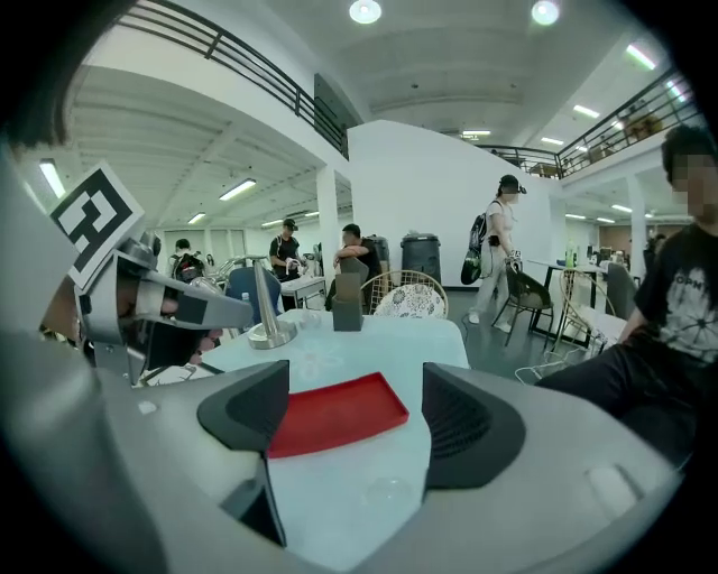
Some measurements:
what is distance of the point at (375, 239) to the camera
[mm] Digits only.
2689

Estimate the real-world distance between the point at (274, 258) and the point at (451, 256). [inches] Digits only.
113.6

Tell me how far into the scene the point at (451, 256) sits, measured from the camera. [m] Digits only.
2.764

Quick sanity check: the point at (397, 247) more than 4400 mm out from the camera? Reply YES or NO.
NO

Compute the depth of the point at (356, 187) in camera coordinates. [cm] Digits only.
318.8

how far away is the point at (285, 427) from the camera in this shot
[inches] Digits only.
7.3

